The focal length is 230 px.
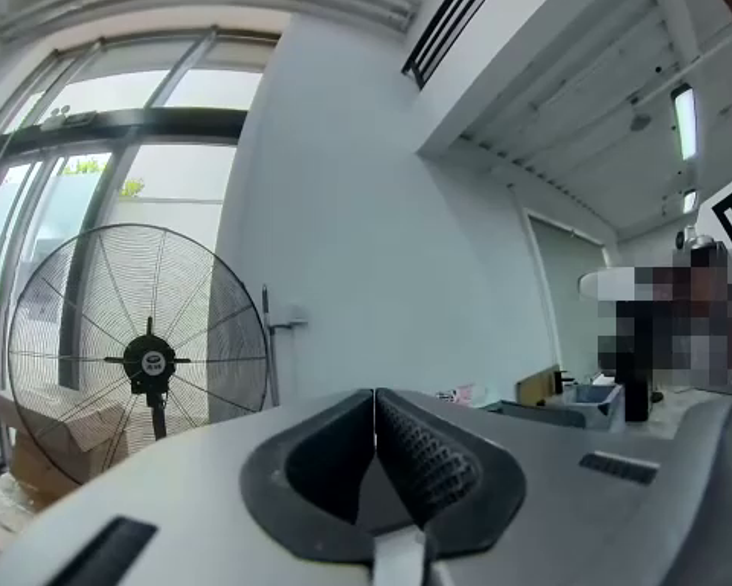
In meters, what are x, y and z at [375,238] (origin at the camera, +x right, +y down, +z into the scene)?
(0.056, -0.312, 1.298)

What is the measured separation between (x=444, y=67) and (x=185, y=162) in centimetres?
209.3

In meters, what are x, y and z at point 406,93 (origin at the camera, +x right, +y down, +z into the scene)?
(0.429, -2.140, 1.958)

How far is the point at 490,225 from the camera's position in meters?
1.820

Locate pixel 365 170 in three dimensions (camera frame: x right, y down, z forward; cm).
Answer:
(-0.8, -81.7, 141.2)

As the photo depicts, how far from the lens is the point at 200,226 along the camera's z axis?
124.6cm

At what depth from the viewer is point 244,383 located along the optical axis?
0.861 m

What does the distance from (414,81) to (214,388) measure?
3454 millimetres

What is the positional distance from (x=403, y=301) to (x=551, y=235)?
8.952 feet

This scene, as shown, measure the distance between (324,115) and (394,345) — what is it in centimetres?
166.5

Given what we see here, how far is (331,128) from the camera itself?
140.5 centimetres

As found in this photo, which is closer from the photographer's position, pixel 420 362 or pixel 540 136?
pixel 420 362

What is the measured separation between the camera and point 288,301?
1.023m

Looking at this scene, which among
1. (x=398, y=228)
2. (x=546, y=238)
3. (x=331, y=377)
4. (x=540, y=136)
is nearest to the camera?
(x=331, y=377)

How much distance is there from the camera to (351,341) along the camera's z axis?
42.86 inches

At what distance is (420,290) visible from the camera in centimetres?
132.6

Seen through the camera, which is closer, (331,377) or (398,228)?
(331,377)

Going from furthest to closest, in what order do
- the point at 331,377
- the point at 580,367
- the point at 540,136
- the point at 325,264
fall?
the point at 580,367
the point at 540,136
the point at 325,264
the point at 331,377

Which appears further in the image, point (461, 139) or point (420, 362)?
point (461, 139)

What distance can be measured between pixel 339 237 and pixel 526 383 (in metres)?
1.716

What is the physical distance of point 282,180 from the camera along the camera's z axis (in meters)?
1.164

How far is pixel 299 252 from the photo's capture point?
110.1cm

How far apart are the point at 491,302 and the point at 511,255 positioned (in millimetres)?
628
